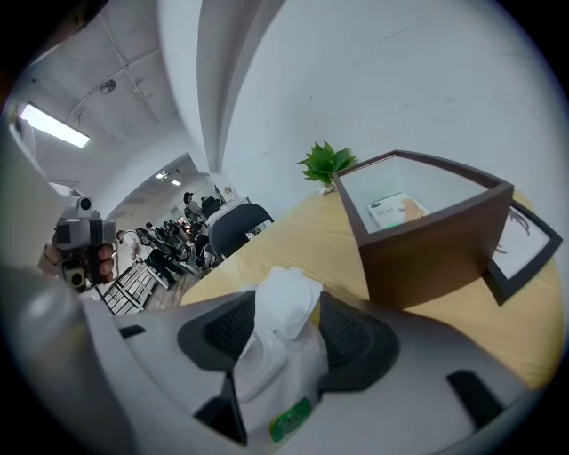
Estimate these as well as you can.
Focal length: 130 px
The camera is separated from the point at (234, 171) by 147 cm.
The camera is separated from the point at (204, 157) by 170 cm.
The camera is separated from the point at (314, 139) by 40 cm.
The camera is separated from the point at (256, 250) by 36 cm.
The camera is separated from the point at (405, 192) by 18 cm.
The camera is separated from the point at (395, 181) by 19 cm.
